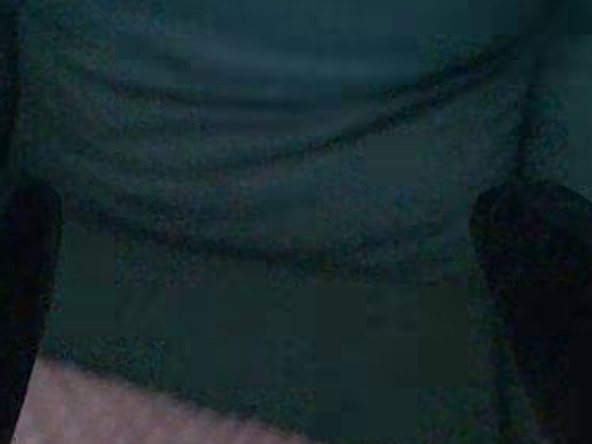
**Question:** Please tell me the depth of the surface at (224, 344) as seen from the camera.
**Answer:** 0.506m

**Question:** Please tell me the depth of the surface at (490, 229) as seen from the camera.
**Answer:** 0.102m

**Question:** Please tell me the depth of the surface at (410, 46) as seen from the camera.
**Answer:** 0.526m

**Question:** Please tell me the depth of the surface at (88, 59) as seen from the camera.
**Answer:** 0.565m

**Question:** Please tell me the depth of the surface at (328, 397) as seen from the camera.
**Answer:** 0.482m

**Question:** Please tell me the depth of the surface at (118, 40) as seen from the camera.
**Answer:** 0.554m

